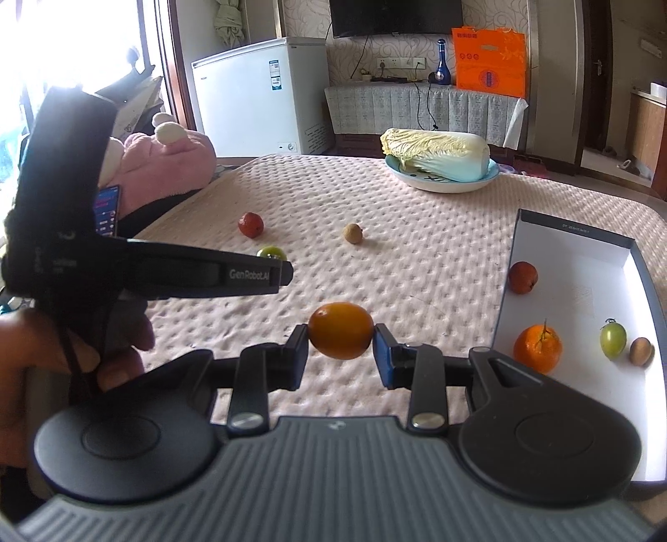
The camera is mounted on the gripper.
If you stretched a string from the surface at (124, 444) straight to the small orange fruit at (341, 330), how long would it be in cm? 9.4 cm.
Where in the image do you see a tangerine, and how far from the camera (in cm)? (537, 348), 18.0 cm
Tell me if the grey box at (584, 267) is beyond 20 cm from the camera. Yes.
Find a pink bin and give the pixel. The camera can't see the pink bin from here.
